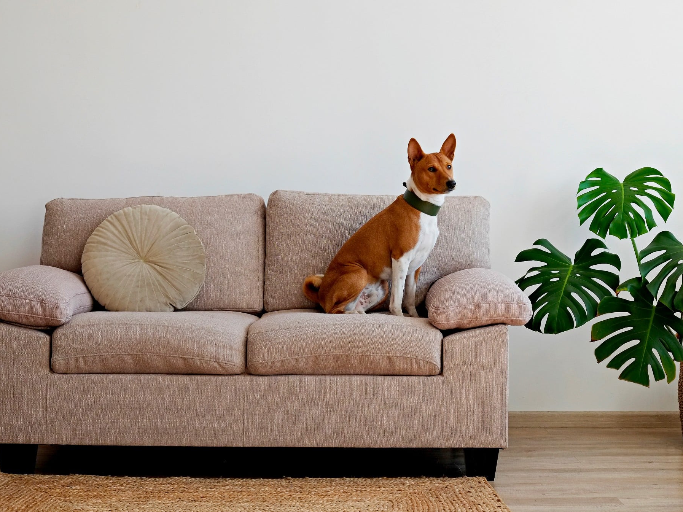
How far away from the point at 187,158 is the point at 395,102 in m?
1.02

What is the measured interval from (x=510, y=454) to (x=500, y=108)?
154cm

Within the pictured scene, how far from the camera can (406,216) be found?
7.04 ft

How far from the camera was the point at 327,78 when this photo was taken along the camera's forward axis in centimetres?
277

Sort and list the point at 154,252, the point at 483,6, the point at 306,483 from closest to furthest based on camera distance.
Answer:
the point at 306,483 < the point at 154,252 < the point at 483,6

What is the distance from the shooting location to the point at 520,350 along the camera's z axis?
2.75 metres

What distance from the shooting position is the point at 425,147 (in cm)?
280

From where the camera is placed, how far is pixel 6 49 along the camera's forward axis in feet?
8.94

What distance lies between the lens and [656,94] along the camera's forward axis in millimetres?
2780

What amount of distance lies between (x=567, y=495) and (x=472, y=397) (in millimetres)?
398

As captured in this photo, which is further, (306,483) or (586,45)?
(586,45)

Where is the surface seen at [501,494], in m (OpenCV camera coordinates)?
(0.49, 0.73, 1.80)

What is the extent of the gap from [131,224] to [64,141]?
777 millimetres

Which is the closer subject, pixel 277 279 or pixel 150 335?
pixel 150 335

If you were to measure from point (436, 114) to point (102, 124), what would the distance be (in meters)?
1.58

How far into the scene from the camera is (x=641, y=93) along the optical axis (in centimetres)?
278

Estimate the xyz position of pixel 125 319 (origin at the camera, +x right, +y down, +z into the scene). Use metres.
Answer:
(-0.70, 0.21, 1.89)

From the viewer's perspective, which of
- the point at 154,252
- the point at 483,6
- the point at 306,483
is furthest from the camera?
the point at 483,6

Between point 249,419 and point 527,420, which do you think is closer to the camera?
point 249,419

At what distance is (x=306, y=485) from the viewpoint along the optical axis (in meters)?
1.81

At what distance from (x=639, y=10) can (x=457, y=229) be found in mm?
1425

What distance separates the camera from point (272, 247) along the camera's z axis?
2.42m

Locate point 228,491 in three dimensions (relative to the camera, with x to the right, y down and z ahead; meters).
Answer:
(-0.34, 0.70, 1.75)
